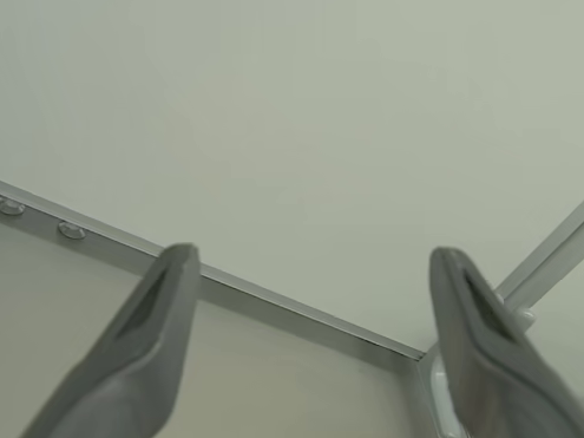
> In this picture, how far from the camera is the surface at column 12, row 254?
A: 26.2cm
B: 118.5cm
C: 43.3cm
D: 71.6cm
D
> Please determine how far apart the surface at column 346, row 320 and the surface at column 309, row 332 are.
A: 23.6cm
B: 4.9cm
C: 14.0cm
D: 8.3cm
D
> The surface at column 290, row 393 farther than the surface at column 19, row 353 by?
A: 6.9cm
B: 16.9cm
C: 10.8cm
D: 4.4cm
B
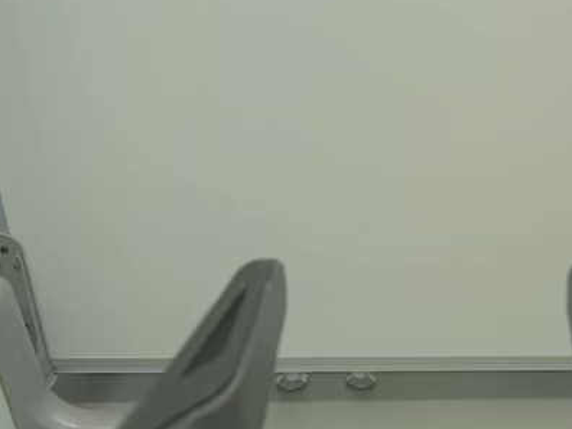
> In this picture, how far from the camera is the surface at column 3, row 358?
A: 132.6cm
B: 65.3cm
B
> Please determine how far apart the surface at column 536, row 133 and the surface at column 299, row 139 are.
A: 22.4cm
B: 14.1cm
A
